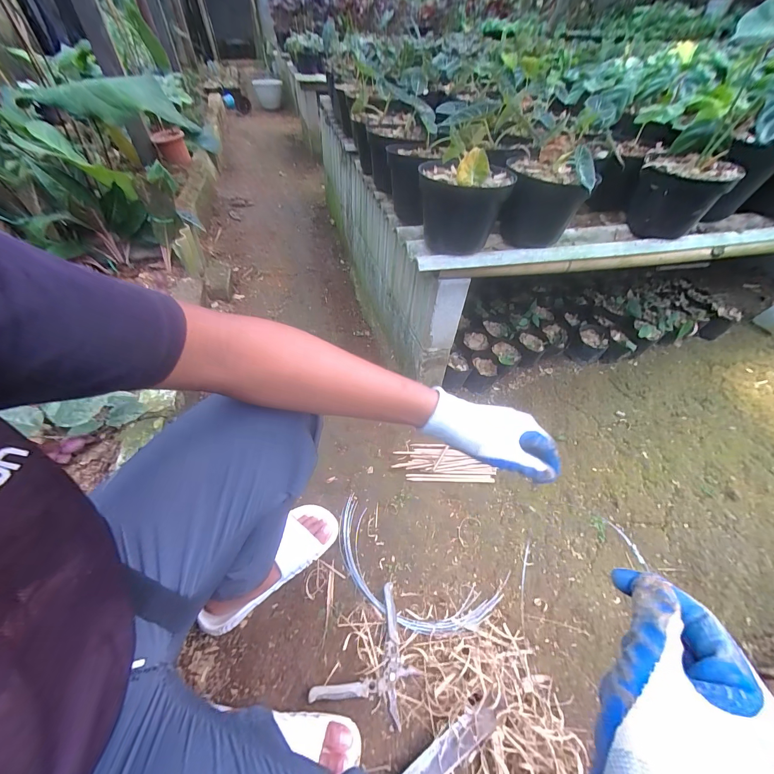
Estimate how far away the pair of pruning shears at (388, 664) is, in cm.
59.5
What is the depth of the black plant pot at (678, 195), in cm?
70.3
